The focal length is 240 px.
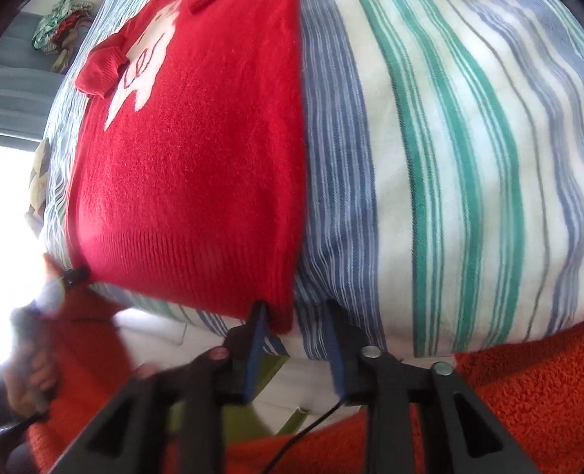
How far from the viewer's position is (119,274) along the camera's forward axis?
15.9 cm

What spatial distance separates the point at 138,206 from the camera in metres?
0.142

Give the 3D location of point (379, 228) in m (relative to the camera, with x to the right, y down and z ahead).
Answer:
(0.035, -0.003, 0.091)

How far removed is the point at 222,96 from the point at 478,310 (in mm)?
170

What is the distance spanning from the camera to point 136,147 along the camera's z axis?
0.150 m

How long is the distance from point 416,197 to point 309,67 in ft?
0.276

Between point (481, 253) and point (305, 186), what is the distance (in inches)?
3.15

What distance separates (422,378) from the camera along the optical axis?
0.205ft

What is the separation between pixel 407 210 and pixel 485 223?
0.034 metres

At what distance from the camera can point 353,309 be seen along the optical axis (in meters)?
0.102

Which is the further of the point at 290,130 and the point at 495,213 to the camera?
the point at 290,130

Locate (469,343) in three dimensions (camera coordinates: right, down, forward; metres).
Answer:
(0.084, 0.049, 0.082)

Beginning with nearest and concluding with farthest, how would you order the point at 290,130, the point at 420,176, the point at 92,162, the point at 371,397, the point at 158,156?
the point at 371,397
the point at 420,176
the point at 290,130
the point at 158,156
the point at 92,162

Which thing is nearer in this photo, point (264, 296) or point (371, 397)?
point (371, 397)

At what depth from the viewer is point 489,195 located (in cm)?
6.9

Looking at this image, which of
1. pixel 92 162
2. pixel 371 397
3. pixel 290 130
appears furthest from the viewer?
pixel 92 162

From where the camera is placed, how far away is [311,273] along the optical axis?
0.356 feet

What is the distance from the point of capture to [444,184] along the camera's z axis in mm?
77

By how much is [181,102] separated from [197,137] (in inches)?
1.62

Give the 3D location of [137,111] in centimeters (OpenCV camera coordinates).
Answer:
(-13.5, -11.2, 15.9)

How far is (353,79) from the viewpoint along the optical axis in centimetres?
9.2

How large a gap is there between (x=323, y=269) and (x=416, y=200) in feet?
0.162
